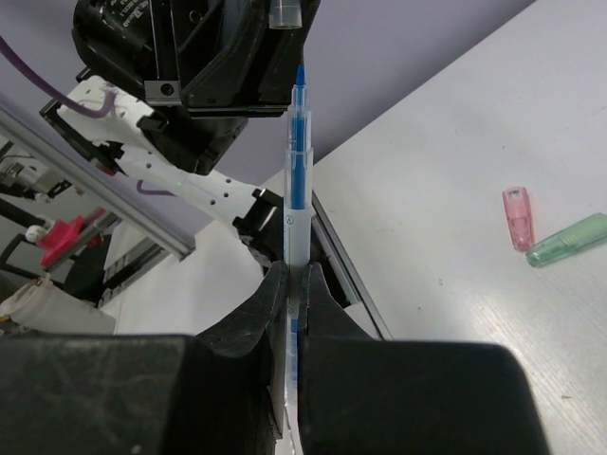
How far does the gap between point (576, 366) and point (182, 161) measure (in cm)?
38.6

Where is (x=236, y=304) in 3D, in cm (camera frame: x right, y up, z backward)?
(-12.4, -13.2, -61.6)

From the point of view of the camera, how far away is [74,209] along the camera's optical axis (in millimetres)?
1416

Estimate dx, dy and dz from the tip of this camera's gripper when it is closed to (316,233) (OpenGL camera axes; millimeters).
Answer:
(13, 4, -469)

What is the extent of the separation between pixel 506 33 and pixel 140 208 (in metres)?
0.761

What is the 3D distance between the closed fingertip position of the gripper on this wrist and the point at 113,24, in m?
0.207

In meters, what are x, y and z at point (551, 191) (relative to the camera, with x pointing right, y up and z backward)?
(0.281, 0.039, -0.432)

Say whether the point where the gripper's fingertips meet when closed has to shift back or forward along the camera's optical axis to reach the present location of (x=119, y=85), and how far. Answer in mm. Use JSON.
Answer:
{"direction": "forward", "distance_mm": 115}

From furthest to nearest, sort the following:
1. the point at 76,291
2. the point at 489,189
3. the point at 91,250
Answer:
the point at 91,250
the point at 76,291
the point at 489,189

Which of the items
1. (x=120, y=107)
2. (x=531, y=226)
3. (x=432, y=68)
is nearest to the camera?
(x=120, y=107)

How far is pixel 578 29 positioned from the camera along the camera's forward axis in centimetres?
57.0

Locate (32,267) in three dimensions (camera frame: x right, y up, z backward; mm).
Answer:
(-1273, -196, -1677)

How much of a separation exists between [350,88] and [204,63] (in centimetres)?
60.8

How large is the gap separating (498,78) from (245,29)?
0.611 m

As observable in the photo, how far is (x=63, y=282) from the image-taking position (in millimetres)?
1600

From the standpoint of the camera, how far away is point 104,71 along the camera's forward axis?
25.2 cm

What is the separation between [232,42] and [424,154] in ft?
1.674

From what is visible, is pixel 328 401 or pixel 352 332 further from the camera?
pixel 352 332

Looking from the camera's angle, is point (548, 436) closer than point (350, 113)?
Yes

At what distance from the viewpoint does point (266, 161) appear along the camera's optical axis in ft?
2.532

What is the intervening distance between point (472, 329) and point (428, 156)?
0.955 feet

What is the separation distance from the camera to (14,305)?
66.4 cm

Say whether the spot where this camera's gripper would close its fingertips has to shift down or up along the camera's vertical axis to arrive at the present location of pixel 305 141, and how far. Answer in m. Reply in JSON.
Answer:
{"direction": "up", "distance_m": 0.046}

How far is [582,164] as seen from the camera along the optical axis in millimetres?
431

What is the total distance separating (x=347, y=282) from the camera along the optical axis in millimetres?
516

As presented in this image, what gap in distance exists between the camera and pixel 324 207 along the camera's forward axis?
65.0cm

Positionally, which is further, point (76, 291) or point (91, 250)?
point (91, 250)
